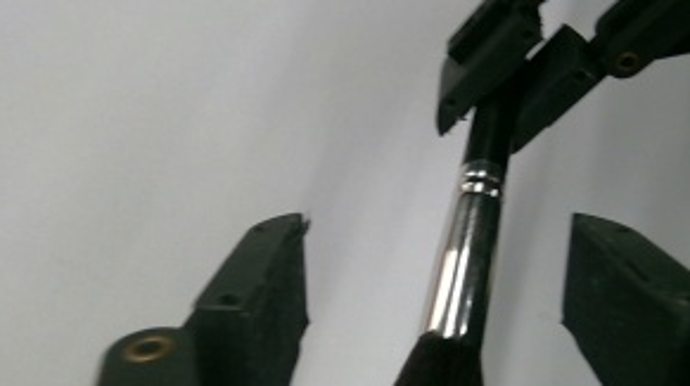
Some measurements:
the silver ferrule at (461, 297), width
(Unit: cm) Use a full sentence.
A grasp on the silver ferrule at (461, 297) requires a jaw opening of about 1.1 centimeters.
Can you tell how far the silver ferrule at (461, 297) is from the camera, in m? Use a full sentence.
The silver ferrule at (461, 297) has a depth from the camera of 0.107 meters.
